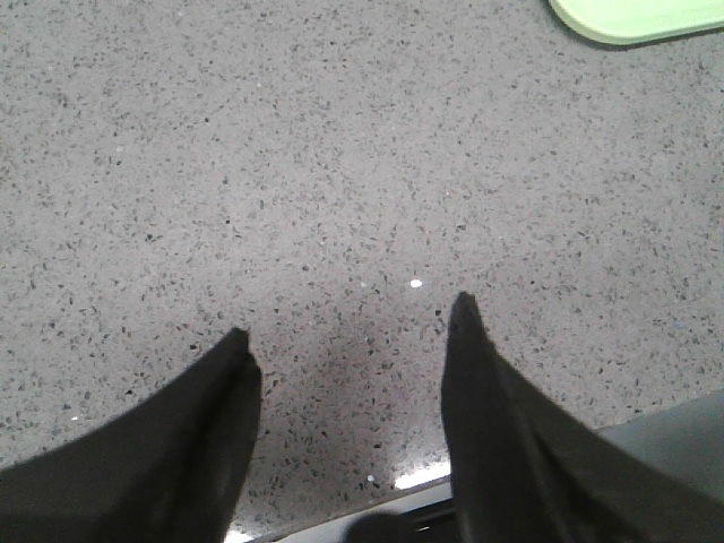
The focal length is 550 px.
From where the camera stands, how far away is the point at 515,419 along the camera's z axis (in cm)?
8.6

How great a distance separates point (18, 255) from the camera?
235 mm

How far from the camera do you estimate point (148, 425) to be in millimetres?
79

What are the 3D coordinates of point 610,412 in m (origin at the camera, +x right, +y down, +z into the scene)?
(0.101, 0.068, 0.228)

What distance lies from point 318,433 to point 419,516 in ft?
0.156

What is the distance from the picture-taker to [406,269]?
0.799 feet

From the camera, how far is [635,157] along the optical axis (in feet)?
0.888

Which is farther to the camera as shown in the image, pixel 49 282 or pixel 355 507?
pixel 49 282

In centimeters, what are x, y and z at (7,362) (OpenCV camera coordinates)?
(-14.0, 4.6, 22.0)

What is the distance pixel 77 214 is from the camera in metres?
0.243

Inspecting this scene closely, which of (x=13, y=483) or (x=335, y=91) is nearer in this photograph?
(x=13, y=483)

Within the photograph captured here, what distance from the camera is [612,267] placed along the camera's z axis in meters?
0.250

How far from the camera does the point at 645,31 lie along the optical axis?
0.289 metres

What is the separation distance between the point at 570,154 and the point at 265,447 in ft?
0.629

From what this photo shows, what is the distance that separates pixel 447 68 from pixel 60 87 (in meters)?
0.187

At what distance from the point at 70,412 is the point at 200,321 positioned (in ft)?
0.189

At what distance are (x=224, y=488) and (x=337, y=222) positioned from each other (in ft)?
0.539

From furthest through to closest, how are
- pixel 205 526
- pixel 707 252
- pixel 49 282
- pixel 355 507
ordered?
pixel 707 252
pixel 49 282
pixel 355 507
pixel 205 526

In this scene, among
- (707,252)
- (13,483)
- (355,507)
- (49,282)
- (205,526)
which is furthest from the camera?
(707,252)

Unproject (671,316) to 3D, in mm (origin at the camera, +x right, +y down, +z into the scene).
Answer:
(134, 30, 244)

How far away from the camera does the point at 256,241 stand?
9.59 inches

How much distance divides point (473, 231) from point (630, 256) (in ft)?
0.235

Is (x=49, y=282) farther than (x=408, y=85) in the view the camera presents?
No
